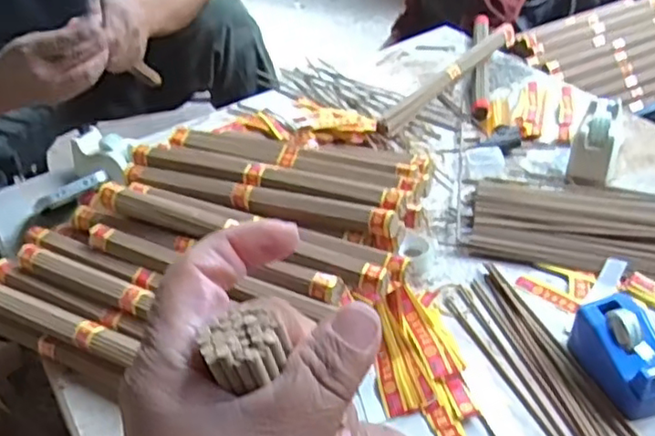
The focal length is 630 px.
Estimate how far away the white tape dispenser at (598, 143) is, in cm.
78.1
